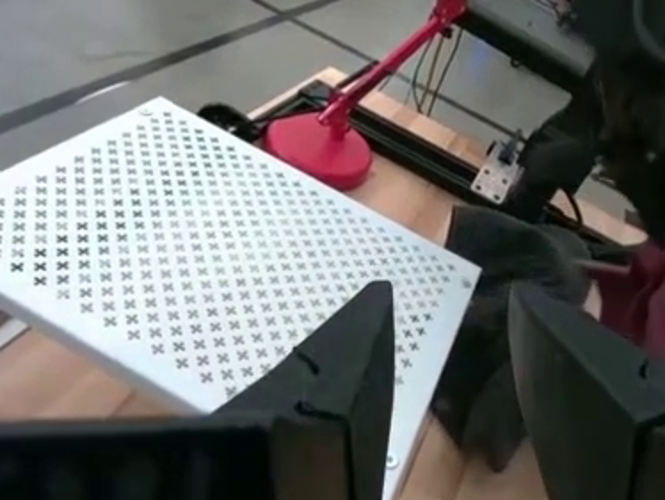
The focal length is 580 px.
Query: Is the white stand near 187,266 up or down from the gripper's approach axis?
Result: Down.
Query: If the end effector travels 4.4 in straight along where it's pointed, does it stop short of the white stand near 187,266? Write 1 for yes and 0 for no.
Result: 1
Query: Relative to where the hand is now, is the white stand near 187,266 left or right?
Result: Left.
